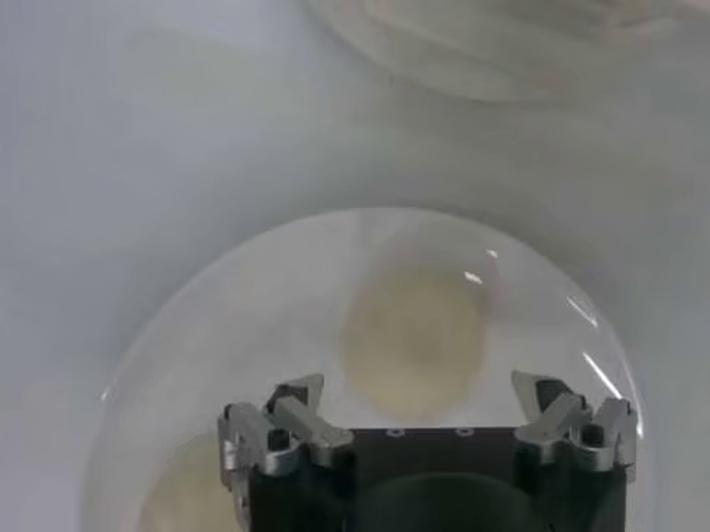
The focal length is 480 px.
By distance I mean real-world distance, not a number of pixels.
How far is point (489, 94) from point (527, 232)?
0.085 meters

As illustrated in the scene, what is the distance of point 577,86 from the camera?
0.284 meters

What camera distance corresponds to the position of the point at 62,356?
0.266 m

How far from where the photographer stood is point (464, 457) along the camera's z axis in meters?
0.144

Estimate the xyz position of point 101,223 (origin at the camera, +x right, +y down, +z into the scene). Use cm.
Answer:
(-13.4, -2.3, 26.7)

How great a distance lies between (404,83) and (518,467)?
217mm

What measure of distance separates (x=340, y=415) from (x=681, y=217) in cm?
24.7

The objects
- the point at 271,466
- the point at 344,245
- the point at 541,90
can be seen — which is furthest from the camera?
the point at 541,90

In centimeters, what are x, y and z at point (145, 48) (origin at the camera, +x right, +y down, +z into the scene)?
(-11.2, -11.7, 26.9)

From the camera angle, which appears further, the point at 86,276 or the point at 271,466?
the point at 86,276

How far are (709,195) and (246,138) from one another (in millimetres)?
291

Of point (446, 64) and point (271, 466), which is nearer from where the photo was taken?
point (271, 466)

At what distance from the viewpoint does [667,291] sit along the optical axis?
289 mm

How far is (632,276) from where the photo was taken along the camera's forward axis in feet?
0.943

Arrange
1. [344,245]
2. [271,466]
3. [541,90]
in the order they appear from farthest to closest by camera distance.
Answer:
1. [541,90]
2. [344,245]
3. [271,466]

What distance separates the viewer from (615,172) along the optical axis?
286mm

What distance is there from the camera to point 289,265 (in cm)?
25.8

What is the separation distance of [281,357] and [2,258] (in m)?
0.152

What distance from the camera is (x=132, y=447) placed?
0.858 ft

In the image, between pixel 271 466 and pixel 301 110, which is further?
pixel 301 110

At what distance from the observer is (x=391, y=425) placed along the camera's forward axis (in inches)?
10.75

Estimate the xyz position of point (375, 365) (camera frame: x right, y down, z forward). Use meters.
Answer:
(0.012, 0.056, 0.272)

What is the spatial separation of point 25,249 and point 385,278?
0.189m
